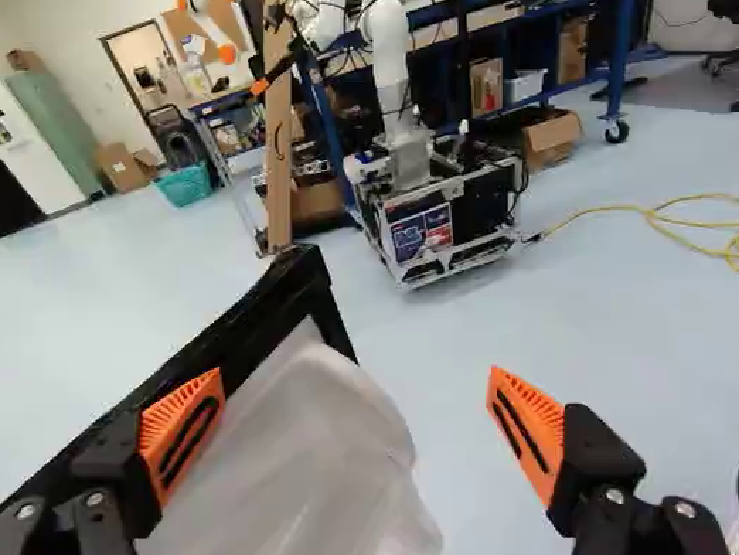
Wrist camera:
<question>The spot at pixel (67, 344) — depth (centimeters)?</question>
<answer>182.3 centimeters</answer>
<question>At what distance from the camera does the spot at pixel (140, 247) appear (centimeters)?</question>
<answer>290.5 centimeters</answer>
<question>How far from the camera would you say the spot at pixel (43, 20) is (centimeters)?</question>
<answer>438.1 centimeters</answer>
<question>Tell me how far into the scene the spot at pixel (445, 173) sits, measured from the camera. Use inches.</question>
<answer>56.1 inches</answer>
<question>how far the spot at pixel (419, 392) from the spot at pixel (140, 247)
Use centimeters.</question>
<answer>291.7 centimeters</answer>
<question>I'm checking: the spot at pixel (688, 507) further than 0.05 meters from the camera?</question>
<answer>yes</answer>
